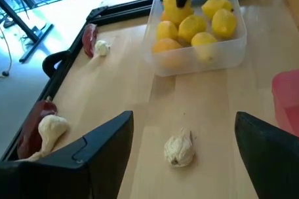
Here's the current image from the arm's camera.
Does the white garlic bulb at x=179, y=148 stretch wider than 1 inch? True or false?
true
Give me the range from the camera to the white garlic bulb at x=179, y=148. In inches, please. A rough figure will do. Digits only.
11
